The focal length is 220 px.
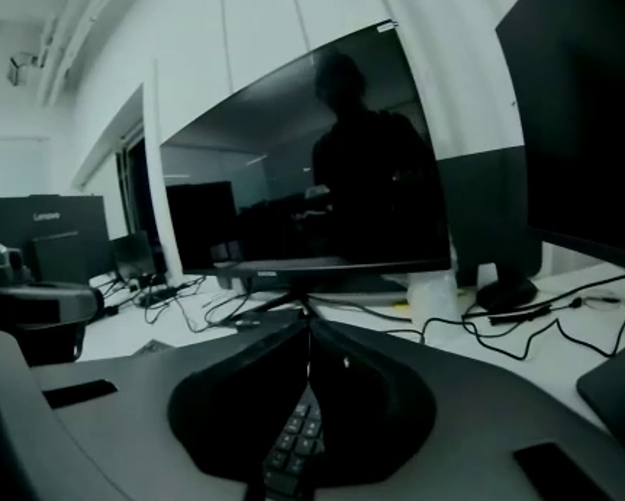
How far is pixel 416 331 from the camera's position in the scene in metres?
0.311

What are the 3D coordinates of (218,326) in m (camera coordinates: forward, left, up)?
(0.460, 0.206, -0.171)

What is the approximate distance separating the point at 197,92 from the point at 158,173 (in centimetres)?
40.0

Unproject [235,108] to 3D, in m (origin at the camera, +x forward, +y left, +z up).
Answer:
(0.346, 0.147, 0.265)

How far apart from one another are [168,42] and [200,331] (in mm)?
1243

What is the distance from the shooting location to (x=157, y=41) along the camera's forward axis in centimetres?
66.6

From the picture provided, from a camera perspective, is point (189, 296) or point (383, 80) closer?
point (383, 80)

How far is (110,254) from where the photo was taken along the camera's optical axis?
0.742m

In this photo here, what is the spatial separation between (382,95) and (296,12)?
0.565 meters

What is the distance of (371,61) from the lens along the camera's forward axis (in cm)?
23.1

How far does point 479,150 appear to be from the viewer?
37.5cm

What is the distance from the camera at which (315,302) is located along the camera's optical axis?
0.477 m

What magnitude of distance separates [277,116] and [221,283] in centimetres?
51.1

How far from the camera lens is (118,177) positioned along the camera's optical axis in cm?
132.3

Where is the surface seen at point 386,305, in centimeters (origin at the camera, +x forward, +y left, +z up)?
(41.6, -14.2, -10.9)

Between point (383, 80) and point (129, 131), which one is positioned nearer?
point (383, 80)

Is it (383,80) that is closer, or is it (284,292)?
(383,80)

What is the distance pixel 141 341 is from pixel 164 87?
40.44 inches

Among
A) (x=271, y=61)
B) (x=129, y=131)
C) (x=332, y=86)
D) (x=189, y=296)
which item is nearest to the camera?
(x=332, y=86)

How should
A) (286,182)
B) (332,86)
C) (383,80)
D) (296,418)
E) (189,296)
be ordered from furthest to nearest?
(189,296) > (286,182) > (332,86) > (383,80) > (296,418)

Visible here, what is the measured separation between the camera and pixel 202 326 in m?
0.471

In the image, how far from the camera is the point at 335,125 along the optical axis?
28.3cm

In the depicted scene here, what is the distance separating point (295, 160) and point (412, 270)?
244 millimetres
